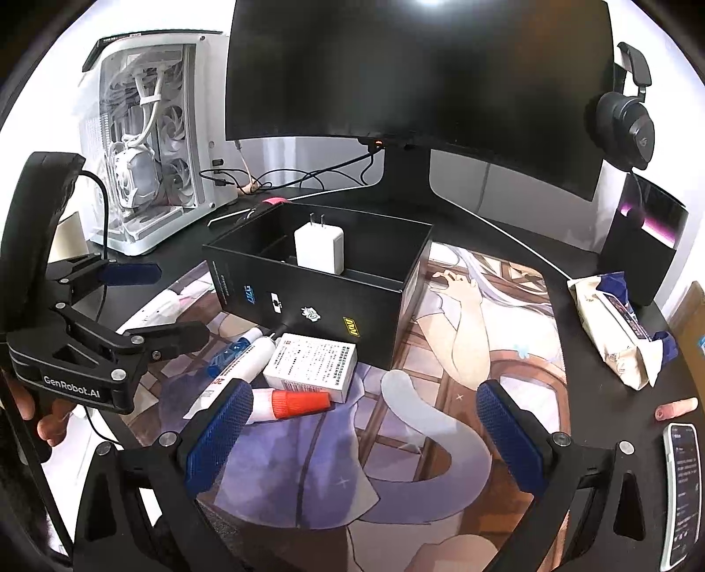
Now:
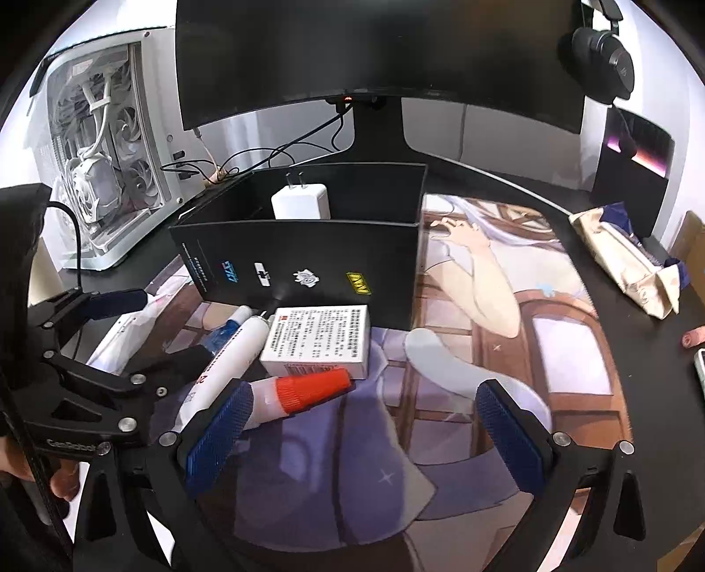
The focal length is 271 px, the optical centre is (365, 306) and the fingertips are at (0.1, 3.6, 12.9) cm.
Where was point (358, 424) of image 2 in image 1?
[329, 438]
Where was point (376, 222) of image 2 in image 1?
[372, 284]
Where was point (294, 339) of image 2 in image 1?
[292, 361]
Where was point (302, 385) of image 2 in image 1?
[292, 399]
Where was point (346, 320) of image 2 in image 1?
[336, 354]
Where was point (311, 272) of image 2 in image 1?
[315, 310]
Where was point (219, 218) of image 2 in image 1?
[247, 244]
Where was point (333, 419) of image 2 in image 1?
[311, 430]
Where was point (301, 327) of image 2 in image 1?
[300, 352]
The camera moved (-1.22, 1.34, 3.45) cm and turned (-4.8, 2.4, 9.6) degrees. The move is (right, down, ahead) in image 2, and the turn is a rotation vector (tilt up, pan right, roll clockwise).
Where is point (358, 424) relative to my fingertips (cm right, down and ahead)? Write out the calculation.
Match in image 1: (329, 438)
Lens distortion: small
With the camera's turn undone = (329, 438) rotated by (4.8, -2.4, -9.6) degrees = (339, 416)
Parallax in x = 339 − 358 = -19 px
Pixels from centre = 339 − 365 = -26 px
Depth = (focal length × move right − pixels from centre × move ahead) / parallax = (271 × (-1.22) − (-26) × 3.45) / (-19) = (-330.62 − (-89.7)) / (-19) = -240.92 / (-19) = 12.7 cm
Right of the camera ≈ -0.3 cm
Down from the camera ≈ 6.0 cm
Offset = (right, down, depth) − fingertips = (-0.3, 6.0, 12.7) − (0.1, 3.6, 12.9) = (-0.4, 2.4, -0.2) cm
Is that point where the fingertips would close? no
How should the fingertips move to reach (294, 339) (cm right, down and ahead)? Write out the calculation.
Match in image 1: (292, 361)
Lens distortion: too large to triangulate
Estimated depth ≈ 14.4 cm
Right of the camera = (x − centre x) × depth / focal length = (294 − 365) × 14.4 / 271 = -3.8 cm
Down from the camera = (y − centre y) × depth / focal length = (339 − 306) × 14.4 / 271 = 1.8 cm
Offset = (right, down, depth) − fingertips = (-3.8, 1.8, 14.4) − (0.1, 3.6, 12.9) = (-3.9, -1.8, 1.5) cm
Is that point where the fingertips would close? no
